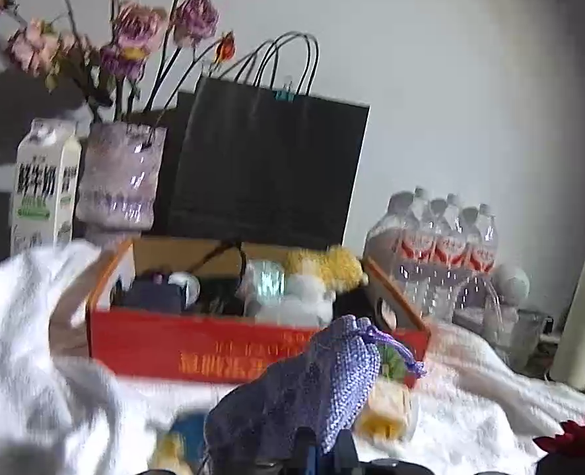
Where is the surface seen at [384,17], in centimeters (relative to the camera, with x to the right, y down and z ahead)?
(14.5, -37.2, 75.7)

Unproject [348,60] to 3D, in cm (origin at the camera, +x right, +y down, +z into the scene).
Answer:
(8.7, -29.0, 76.4)

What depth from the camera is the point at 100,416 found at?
11.56 inches

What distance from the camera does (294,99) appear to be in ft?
2.235

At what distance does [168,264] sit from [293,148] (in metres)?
0.233

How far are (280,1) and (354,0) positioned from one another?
0.120 m

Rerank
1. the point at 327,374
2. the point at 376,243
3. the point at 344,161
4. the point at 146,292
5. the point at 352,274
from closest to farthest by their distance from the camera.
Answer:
the point at 327,374 < the point at 146,292 < the point at 352,274 < the point at 344,161 < the point at 376,243

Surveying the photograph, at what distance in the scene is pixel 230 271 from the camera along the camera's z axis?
0.629m

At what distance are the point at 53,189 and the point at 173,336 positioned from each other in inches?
12.28

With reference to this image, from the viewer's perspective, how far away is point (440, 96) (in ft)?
2.588

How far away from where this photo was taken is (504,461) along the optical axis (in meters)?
0.351

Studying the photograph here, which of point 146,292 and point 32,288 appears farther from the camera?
point 146,292

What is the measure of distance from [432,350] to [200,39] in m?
0.479

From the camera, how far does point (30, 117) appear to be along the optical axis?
0.725m

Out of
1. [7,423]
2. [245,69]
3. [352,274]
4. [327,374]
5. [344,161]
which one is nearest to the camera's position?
[327,374]

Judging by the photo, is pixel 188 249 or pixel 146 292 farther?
pixel 188 249

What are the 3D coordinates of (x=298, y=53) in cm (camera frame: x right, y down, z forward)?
(0.6, -29.7, 75.4)

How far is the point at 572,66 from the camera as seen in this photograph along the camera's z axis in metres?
0.802

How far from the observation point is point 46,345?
397mm

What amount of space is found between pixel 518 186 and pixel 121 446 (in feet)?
2.601

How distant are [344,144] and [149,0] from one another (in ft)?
1.304

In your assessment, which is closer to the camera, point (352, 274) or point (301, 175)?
point (352, 274)

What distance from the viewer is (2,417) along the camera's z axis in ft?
1.027
